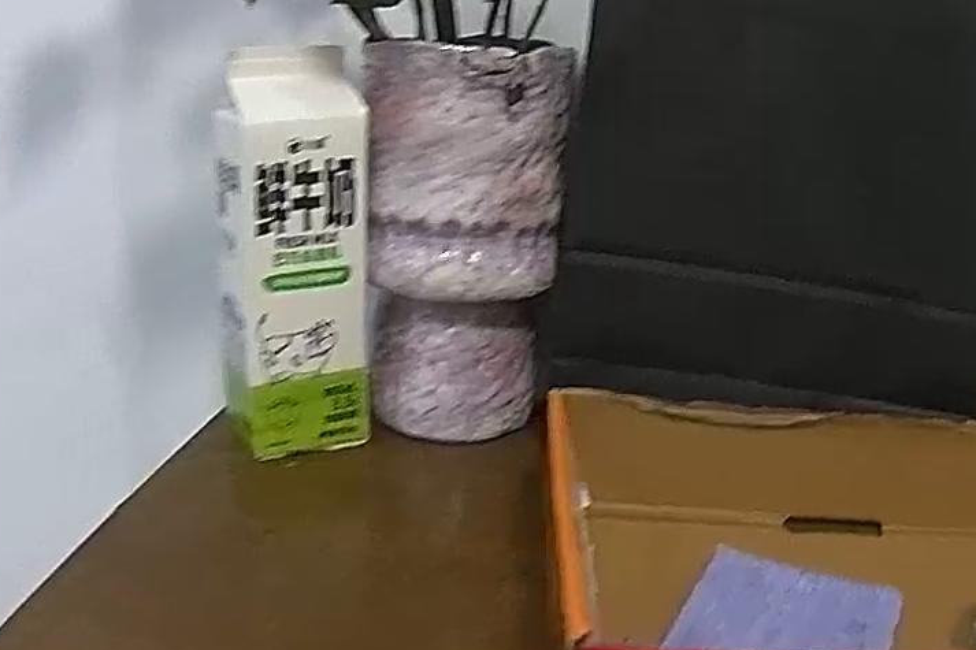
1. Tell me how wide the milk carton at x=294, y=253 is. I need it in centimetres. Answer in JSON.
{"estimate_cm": 7.9}
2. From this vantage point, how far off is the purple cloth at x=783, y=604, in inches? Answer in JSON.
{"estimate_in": 18.6}
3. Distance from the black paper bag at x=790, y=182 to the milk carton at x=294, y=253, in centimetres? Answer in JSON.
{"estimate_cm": 27.6}
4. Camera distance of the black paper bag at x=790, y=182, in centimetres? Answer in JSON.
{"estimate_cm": 54.3}
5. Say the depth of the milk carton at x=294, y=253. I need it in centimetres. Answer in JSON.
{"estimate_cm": 54.2}
